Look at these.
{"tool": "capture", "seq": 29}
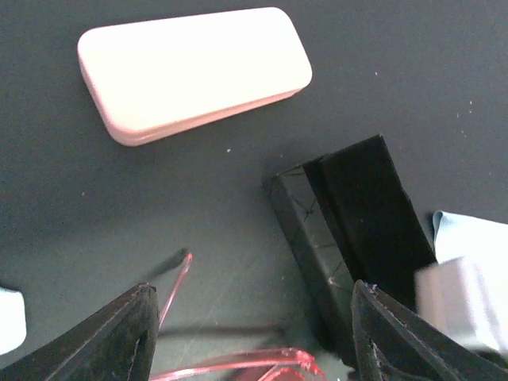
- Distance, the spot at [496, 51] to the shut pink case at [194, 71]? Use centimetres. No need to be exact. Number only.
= 49
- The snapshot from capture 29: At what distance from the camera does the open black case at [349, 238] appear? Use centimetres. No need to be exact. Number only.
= 24
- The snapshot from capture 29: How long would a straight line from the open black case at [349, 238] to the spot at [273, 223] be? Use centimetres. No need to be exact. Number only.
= 6
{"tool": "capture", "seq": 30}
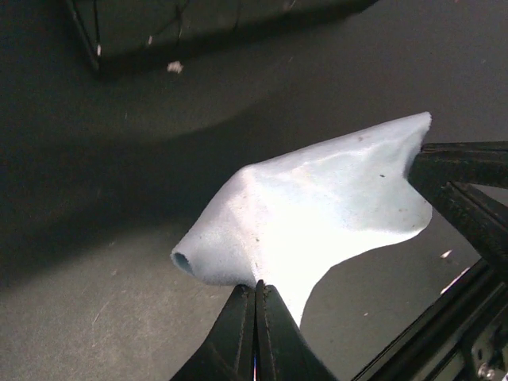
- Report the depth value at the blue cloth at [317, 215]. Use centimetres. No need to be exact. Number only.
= 13
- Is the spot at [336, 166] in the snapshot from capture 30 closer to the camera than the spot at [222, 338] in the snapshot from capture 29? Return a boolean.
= True
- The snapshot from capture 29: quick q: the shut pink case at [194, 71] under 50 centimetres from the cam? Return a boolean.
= True
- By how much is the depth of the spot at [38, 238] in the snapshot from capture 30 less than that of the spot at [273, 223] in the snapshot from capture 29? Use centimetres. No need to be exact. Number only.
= 12
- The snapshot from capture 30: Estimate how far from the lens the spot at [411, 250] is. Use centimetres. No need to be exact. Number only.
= 24
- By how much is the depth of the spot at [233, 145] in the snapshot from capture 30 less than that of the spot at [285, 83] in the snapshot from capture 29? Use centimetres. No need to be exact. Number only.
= 8
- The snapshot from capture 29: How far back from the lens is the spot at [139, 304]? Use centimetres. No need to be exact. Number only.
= 8
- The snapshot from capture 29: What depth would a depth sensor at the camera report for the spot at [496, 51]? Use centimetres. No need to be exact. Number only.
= 46
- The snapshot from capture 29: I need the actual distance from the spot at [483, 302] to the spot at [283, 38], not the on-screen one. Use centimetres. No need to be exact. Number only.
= 22
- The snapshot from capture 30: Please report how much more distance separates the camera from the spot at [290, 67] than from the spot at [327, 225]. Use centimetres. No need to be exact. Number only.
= 4
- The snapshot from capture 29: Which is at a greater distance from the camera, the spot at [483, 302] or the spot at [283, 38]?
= spot at [283, 38]
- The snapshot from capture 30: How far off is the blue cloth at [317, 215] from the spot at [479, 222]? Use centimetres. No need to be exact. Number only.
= 6
